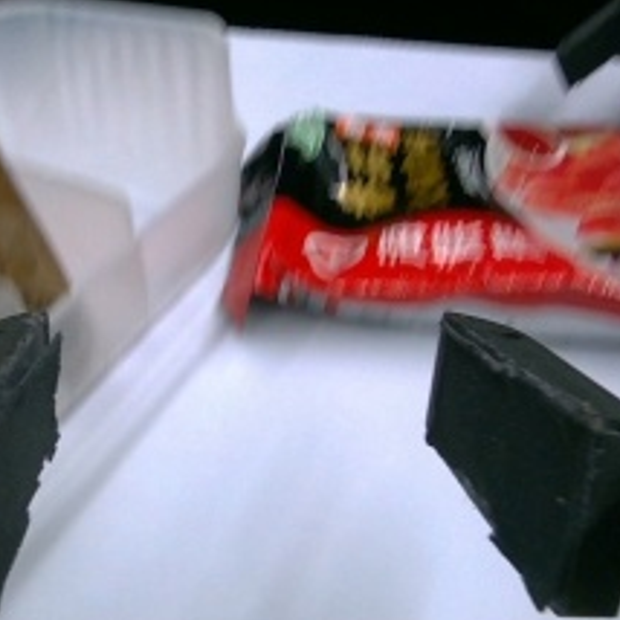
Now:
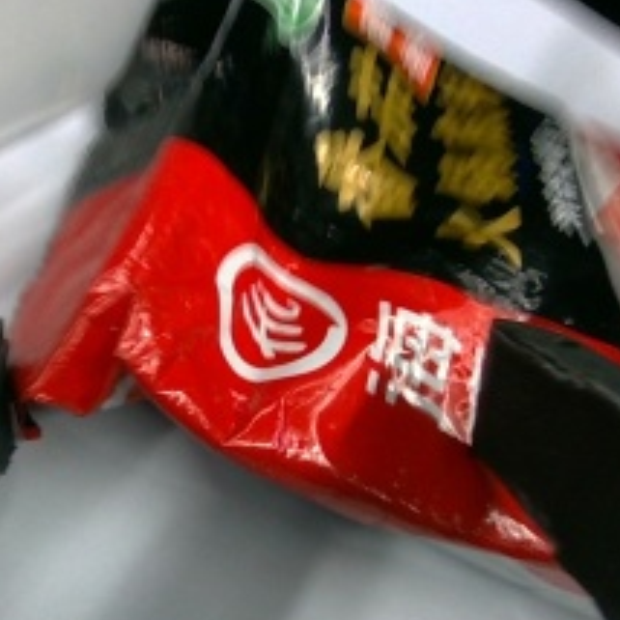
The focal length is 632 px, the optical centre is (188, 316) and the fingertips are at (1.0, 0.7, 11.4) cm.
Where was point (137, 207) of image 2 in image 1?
[263, 239]
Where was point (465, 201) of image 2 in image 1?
[418, 194]
